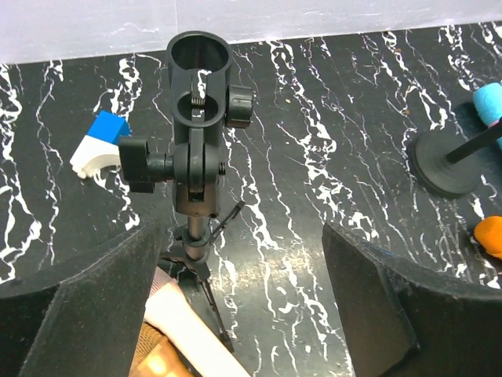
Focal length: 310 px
Input: How far ahead along the tool axis is the orange microphone at <489, 229> from the TCP in centimetres? Digits only.
Output: 13.3
Input: Is the clip stand at <447, 165> within a radius of 19 cm around the gripper fingertips? Yes or no?
Output: no
Input: What forward advance puts the fingertips level with the tripod stand at <206, 104> in centimetres? Digits only.
Output: 2.4
Input: gripper to the tripod stand at <206, 104>: go left or go right?
Output: left
Input: Identify whether the orange microphone at <489, 229> is left or right of the gripper in the image.
Output: right
